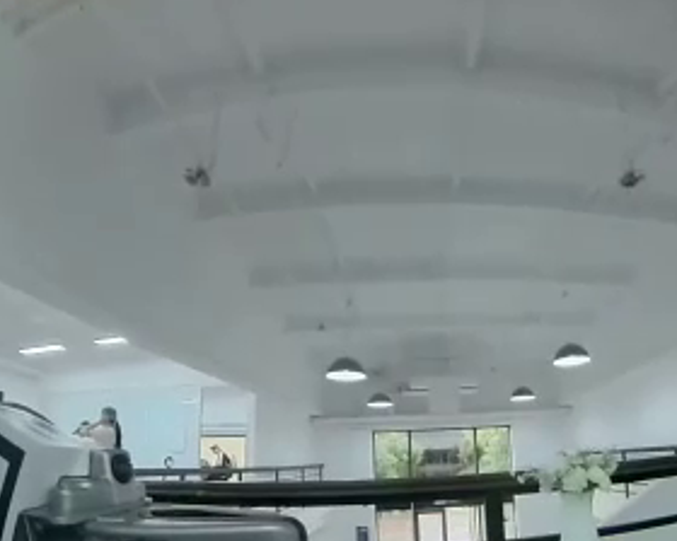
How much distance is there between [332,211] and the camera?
4.492 m

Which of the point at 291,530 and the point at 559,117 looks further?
the point at 559,117

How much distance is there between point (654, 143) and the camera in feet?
8.832

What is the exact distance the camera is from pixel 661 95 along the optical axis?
224.1 centimetres

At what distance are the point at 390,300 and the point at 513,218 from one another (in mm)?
2460

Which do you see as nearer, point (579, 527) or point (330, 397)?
point (579, 527)

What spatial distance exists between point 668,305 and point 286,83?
4.957 meters

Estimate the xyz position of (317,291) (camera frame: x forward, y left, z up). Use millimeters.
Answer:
(5840, 311, -302)

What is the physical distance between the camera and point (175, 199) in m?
4.233

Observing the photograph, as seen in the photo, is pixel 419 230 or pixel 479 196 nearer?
pixel 479 196

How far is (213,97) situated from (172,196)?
4.604 feet

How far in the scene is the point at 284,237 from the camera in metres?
4.961

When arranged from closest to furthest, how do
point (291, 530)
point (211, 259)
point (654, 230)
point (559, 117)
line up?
1. point (291, 530)
2. point (559, 117)
3. point (654, 230)
4. point (211, 259)

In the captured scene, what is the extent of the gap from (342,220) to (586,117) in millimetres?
2838

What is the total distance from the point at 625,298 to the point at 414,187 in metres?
3.894

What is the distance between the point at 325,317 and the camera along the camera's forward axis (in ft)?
21.487

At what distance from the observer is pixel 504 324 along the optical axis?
5.817m

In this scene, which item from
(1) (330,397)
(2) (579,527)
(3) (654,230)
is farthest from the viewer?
(1) (330,397)

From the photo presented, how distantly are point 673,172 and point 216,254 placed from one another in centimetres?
545.2

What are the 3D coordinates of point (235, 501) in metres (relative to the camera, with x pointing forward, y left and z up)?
(1.096, 0.387, -0.709)

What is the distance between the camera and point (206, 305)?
548.1 cm

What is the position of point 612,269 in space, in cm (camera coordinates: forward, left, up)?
(439.8, -382.9, 26.1)

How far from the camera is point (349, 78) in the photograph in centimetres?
288.5
